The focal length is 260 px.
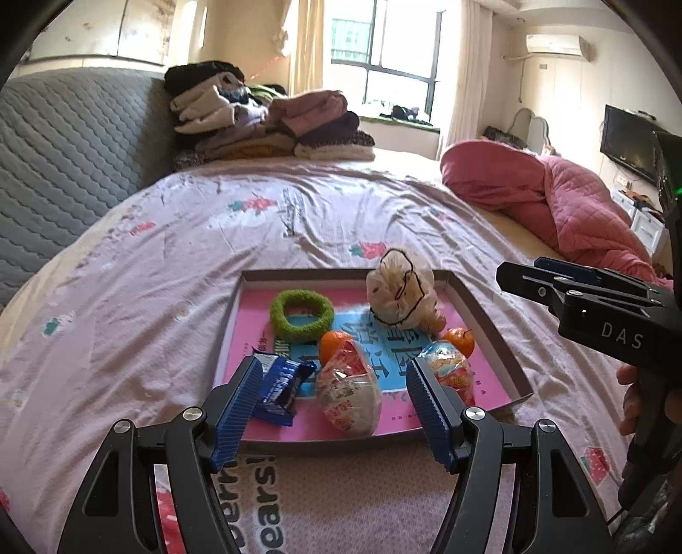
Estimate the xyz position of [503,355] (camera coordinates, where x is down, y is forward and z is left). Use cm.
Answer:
(7.2, 25.0, -18.9)

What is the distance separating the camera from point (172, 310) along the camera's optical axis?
288 millimetres

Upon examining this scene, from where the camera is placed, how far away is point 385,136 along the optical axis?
2.46m

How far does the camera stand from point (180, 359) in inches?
9.35

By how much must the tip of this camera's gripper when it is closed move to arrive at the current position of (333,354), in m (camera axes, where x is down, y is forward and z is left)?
(0.016, 0.078, 0.002)

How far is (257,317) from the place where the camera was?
304mm

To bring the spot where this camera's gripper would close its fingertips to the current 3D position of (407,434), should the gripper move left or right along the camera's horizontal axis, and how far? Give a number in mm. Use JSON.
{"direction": "right", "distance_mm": 53}

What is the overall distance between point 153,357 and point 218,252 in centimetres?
21.9

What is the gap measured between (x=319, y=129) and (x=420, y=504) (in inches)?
49.18

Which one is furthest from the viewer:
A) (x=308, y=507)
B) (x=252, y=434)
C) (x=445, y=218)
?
(x=445, y=218)

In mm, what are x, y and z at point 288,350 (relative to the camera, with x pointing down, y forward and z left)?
(61, 270, 51)

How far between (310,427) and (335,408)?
4.3 cm

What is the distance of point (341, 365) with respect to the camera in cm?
19.5

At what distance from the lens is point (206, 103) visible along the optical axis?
0.86 metres

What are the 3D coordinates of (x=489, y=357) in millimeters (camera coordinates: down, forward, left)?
(77, 264, -178)

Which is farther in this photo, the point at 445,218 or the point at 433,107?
the point at 433,107

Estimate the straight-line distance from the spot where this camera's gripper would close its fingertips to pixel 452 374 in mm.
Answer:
120

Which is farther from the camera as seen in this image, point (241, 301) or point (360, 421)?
point (241, 301)

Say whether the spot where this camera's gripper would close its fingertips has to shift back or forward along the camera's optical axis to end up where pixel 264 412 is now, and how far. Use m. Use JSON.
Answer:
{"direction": "forward", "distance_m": 0.062}

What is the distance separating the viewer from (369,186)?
0.71 metres

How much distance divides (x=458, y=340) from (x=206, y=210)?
22.13 inches

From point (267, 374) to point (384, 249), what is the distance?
0.32 metres

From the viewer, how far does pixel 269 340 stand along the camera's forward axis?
0.28 m

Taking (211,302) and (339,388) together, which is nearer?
(339,388)

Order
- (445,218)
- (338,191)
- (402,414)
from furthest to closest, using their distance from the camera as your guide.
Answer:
(338,191), (445,218), (402,414)

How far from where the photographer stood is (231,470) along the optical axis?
0.16m

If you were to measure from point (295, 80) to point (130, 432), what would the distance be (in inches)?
108.27
